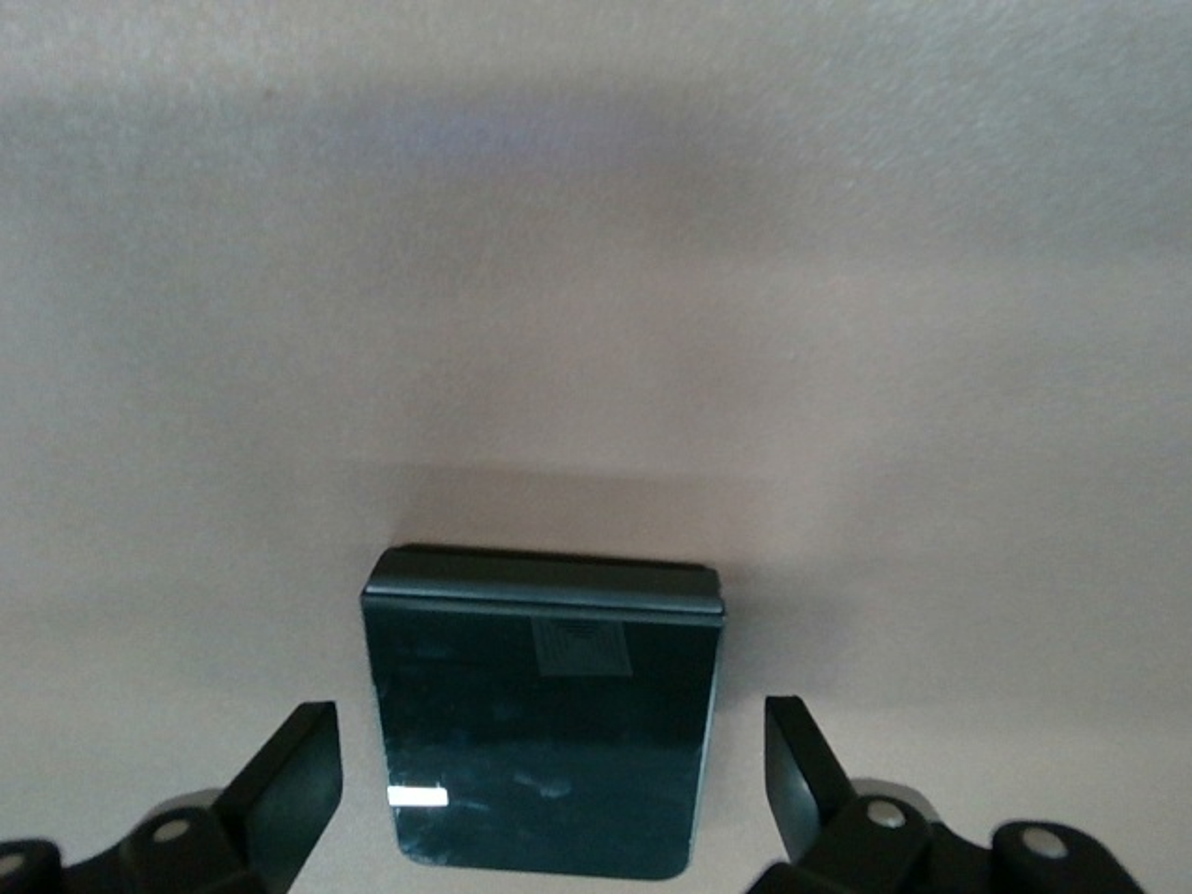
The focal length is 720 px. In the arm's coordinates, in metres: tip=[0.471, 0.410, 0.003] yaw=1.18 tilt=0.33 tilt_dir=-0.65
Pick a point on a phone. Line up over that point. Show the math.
Phone: pixel (544, 736)
Spot straight below the gripper: (553, 712)
Gap right in the picture: about 0.000 m
Gap up in the picture: about 0.004 m
Picture right, in the arm's axes = (cos(yaw), sin(yaw)) = (cos(1.18), sin(1.18)) = (0.381, 0.925)
Picture up, in the arm's axes = (-sin(yaw), cos(yaw)) = (-0.925, 0.381)
Move = gap right * picture right + gap up * picture up = 0.000 * (0.381, 0.925) + 0.004 * (-0.925, 0.381) = (-0.004, 0.002) m
Goal = tip + move = (0.471, 0.410) + (-0.004, 0.002) = (0.467, 0.412) m
Length of the move = sqrt((-0.004)^2 + 0.002^2) = 0.004 m
Lined up already (within 0.02 m)? 0.004 < 0.02, so yes
